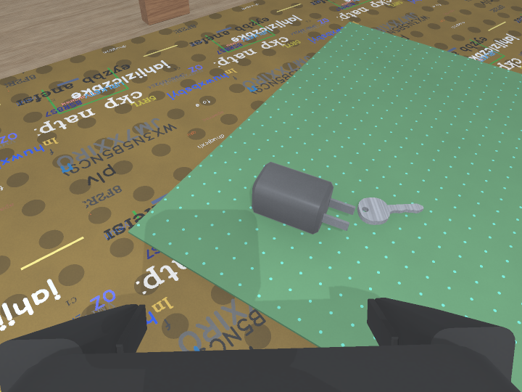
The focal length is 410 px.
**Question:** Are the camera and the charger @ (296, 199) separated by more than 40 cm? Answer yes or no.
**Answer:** no

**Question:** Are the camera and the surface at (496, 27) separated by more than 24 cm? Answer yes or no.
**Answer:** yes

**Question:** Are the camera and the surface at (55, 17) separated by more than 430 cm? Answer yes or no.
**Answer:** no

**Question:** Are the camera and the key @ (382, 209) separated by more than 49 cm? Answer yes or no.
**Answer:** no

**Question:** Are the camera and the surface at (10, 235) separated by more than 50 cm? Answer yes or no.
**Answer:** no

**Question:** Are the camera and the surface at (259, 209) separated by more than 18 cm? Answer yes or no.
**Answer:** yes

